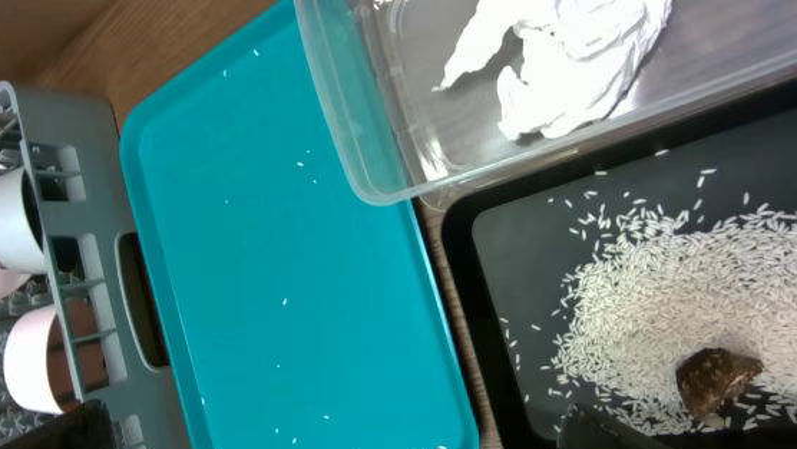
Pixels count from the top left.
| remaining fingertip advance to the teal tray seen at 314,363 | 10.4 inches |
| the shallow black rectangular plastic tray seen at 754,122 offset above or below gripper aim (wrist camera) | up 1.3 inches |
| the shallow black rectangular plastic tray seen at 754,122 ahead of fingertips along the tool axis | 7.4 inches |
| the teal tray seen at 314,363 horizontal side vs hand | left |
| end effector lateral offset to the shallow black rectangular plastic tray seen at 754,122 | right 9.0 inches |
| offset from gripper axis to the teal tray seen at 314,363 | left 0.8 inches, then down 7.3 inches |
